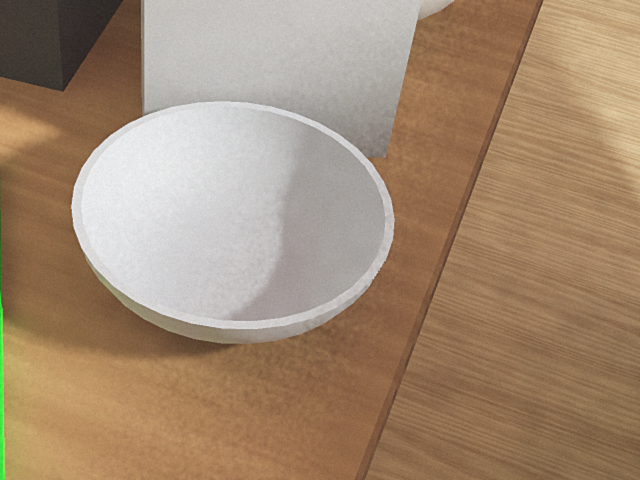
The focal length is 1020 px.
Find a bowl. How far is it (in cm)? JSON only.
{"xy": [232, 221], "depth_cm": 36.6}
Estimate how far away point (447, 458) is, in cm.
106.4
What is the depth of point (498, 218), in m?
1.327
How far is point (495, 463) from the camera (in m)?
1.067
